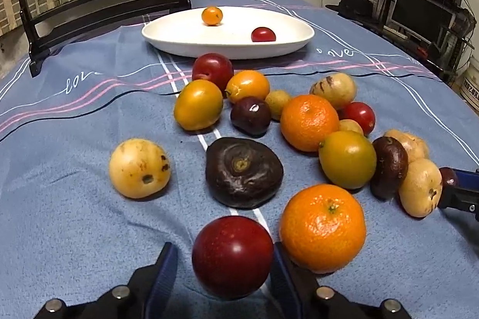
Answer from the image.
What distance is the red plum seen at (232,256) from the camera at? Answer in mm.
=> around 91 mm
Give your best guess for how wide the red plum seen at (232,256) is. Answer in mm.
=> around 35 mm
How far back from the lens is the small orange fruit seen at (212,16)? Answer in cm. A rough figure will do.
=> around 33 cm
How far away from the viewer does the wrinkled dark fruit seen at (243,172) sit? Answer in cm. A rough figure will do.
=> around 13 cm
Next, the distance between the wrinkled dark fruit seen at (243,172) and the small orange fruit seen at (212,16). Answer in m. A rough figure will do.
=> around 0.35 m
